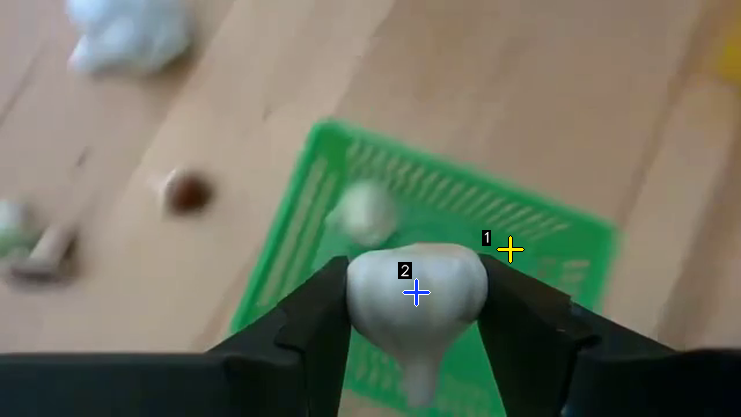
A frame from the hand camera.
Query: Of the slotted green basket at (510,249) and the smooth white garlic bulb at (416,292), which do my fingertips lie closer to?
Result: I'd say the smooth white garlic bulb.
